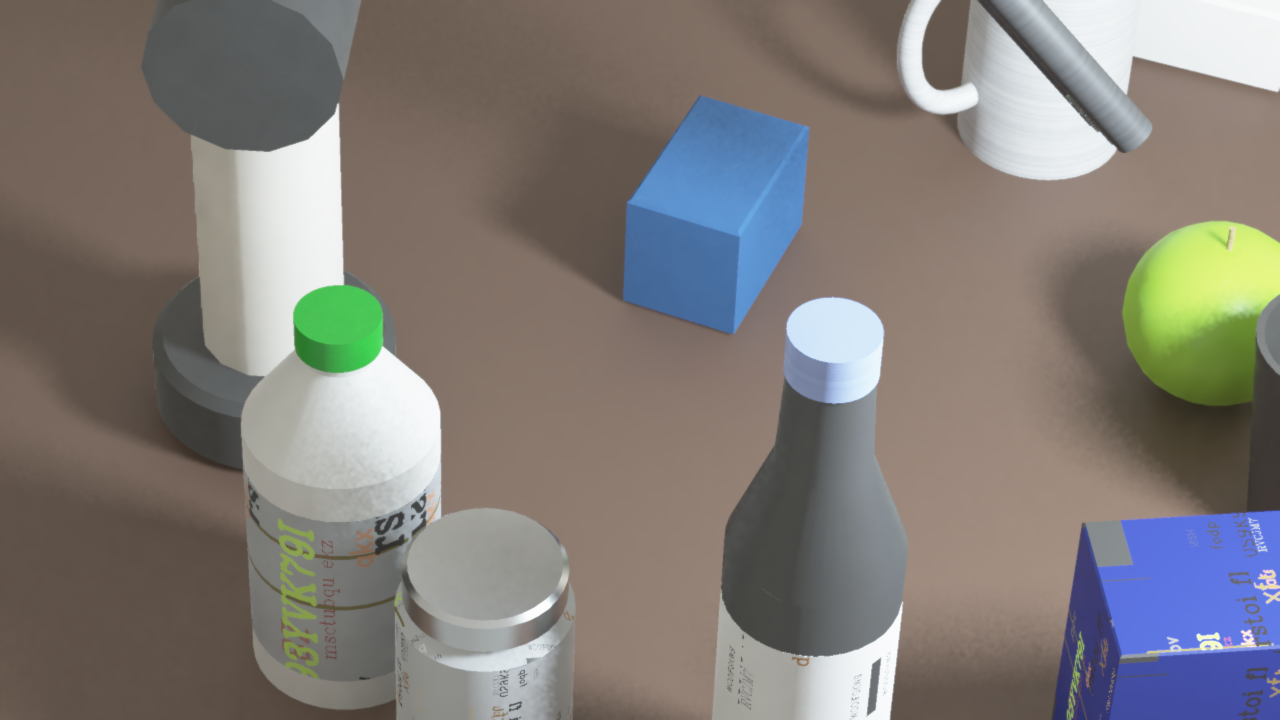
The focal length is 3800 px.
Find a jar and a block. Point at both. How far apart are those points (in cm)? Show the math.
Jar: pixel (484, 621), depth ≈ 125.0 cm
Block: pixel (715, 214), depth ≈ 148.4 cm
Offset in the image plane ≈ 16.4 cm
Depth offset = 148.4 - 125.0 = 23.4 cm
Straight-line distance = √(offset in the image plane² + depth offset²) = √(16.4² + 23.4²) = 28.6 cm
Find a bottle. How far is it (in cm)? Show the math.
Position in the image: (335, 501)
Edge pixels: (245, 499), (440, 494)
Size in pixels = √((440 - 245)² + (499 - 494)²) = 195 px
Actual size ≈ 6.7 cm
Depth = focal length × actual size / size in pixels = 3800 × 6.7 / 195 = 130.6 cm
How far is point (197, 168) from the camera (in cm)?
138.6
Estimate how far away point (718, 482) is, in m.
1.452
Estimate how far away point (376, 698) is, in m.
1.361
